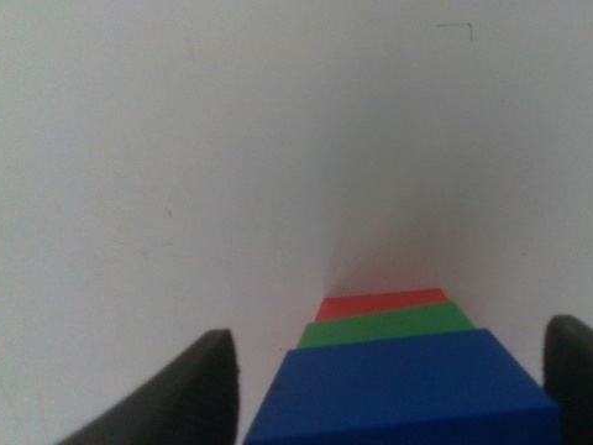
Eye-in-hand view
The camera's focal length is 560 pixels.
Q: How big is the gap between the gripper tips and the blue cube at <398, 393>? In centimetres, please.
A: Estimated at 0.6 cm.
